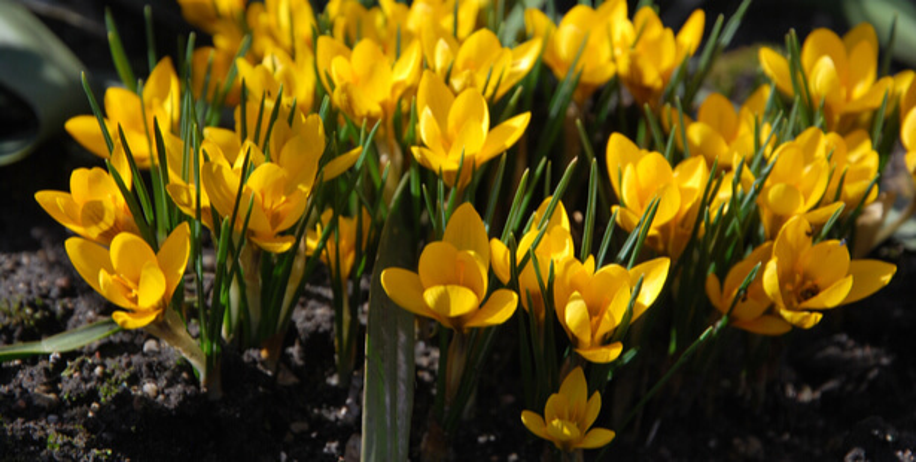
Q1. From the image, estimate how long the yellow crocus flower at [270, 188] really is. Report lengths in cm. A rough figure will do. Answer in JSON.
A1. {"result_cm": 5}

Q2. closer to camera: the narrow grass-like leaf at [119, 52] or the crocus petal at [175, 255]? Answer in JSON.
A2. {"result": "crocus petal"}

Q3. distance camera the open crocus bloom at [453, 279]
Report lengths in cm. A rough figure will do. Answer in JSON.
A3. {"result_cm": 49}

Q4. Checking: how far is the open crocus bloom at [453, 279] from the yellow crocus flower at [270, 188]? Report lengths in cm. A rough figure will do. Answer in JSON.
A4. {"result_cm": 7}

